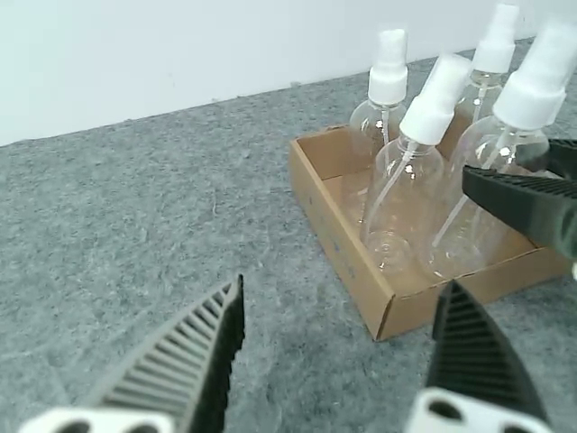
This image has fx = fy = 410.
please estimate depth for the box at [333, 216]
27.9 cm.
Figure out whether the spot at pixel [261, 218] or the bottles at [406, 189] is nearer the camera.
The bottles at [406, 189].
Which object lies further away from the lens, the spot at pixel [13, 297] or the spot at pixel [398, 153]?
The spot at pixel [13, 297].
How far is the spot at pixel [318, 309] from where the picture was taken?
29.3 cm.
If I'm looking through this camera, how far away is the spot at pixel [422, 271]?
30.3 cm.
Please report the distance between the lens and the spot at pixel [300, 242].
33.6 cm.
